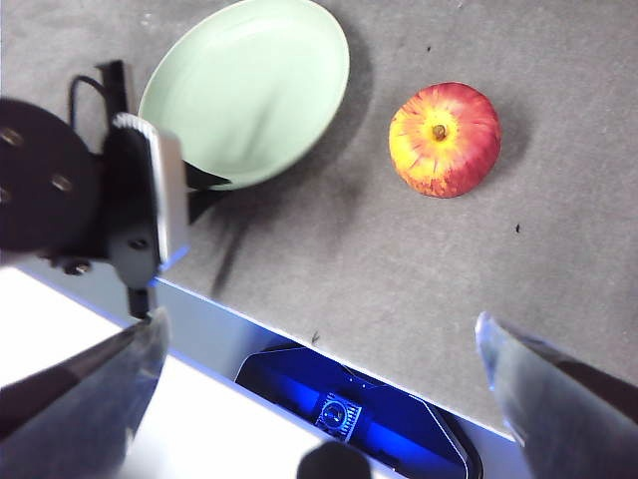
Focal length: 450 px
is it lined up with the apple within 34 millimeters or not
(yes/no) no
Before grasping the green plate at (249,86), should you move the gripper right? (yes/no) no
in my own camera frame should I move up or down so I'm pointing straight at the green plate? up
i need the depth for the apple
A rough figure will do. roughly 276 millimeters
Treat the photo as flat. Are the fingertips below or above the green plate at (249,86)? below
